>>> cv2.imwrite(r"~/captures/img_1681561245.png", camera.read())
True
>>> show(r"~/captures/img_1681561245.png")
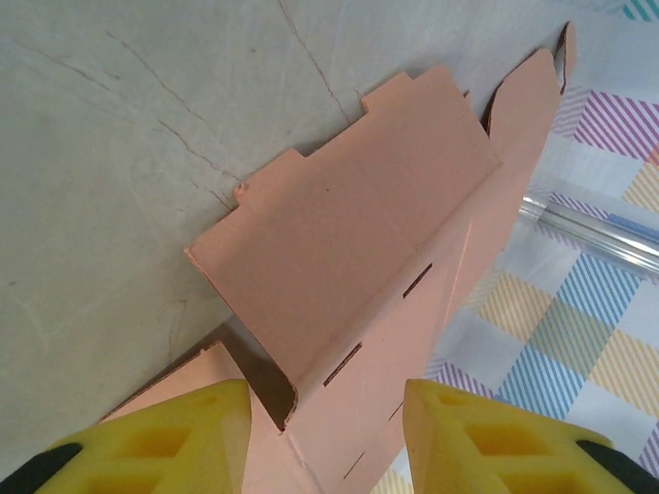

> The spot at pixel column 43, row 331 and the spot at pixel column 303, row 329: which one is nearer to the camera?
It looks like the spot at pixel column 43, row 331 is nearer.
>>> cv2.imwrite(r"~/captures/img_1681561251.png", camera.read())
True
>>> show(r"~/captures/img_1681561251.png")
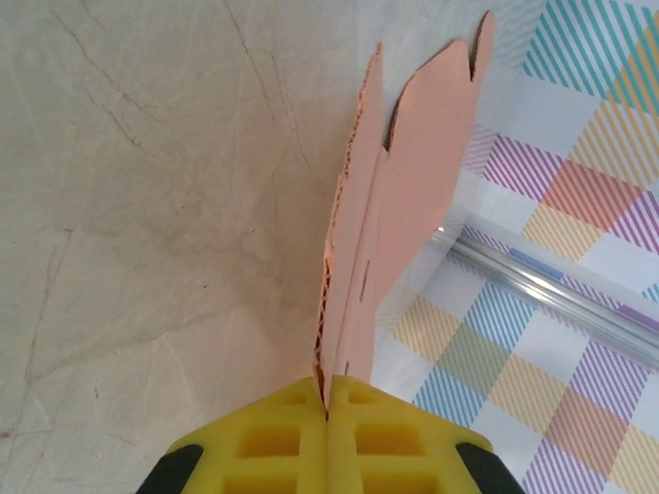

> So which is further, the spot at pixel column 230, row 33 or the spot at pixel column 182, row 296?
It would be the spot at pixel column 182, row 296.
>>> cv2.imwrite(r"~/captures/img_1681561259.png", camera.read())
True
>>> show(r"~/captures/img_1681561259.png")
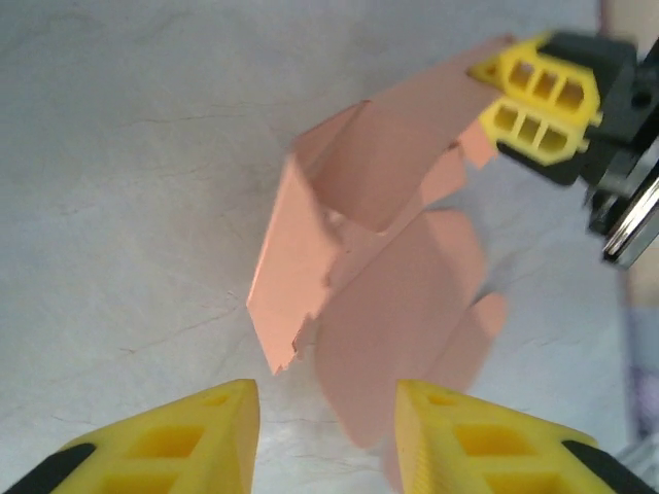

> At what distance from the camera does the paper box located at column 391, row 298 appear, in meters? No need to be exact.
Approximately 0.32 meters.
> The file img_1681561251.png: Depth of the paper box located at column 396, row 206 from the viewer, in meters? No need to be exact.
It's roughly 0.27 meters from the lens.
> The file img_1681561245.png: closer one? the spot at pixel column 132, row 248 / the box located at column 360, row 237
Should be the spot at pixel column 132, row 248.
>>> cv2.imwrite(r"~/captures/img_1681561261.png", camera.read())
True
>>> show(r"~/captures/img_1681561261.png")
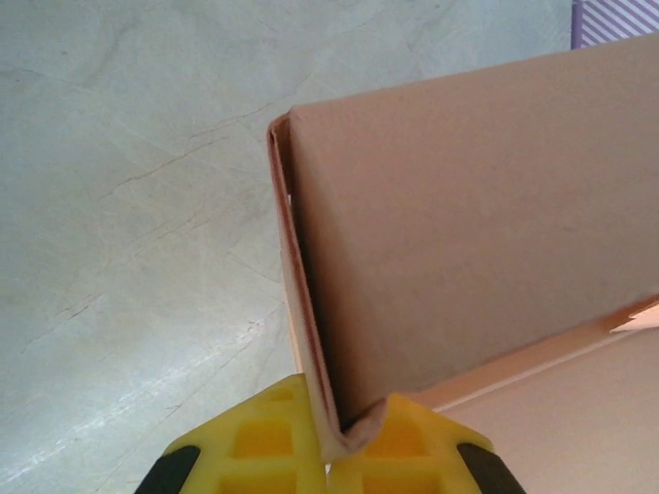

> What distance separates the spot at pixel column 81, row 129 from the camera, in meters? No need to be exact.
Estimated at 0.18 meters.
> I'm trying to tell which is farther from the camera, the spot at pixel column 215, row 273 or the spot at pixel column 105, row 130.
The spot at pixel column 215, row 273.
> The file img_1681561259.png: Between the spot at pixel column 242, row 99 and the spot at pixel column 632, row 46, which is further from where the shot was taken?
The spot at pixel column 242, row 99, it's more distant.
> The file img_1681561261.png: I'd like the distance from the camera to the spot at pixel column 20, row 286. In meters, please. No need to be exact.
0.17 meters or so.
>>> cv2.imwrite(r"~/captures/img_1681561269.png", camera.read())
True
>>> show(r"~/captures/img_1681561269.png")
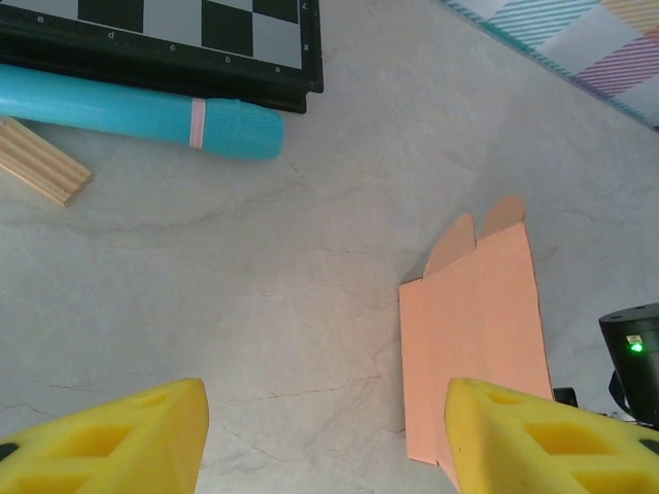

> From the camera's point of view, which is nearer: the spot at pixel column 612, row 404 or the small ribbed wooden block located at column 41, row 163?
The small ribbed wooden block located at column 41, row 163 sits closer.
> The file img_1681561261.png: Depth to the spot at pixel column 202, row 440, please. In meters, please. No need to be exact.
It's roughly 0.06 meters from the lens.
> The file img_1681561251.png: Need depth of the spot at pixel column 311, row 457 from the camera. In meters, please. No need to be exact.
It's 0.06 meters away.
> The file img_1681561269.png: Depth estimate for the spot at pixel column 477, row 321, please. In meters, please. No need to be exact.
I'd say 0.26 meters.
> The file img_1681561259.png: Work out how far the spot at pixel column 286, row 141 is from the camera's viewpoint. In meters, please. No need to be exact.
0.27 meters.
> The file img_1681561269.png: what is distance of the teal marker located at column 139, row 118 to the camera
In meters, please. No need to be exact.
I'd estimate 0.28 meters.
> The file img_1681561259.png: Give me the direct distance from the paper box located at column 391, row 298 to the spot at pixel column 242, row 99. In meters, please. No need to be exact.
About 0.18 meters, straight-line.
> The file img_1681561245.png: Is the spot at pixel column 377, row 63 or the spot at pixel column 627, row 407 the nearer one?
The spot at pixel column 377, row 63 is closer to the camera.
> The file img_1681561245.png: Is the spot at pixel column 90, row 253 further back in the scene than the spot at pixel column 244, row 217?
nope
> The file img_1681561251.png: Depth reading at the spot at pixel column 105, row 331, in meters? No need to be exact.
0.11 meters, roughly.
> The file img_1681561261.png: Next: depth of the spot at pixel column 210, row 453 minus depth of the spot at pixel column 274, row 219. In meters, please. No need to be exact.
I'd say -0.19 meters.
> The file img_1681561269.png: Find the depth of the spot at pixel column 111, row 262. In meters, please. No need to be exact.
Its depth is about 0.29 meters.
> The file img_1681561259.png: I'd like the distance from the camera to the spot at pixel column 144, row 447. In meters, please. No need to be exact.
Its depth is about 0.07 meters.
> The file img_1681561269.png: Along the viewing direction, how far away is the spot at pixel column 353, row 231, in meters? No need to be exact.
About 0.37 meters from the camera.
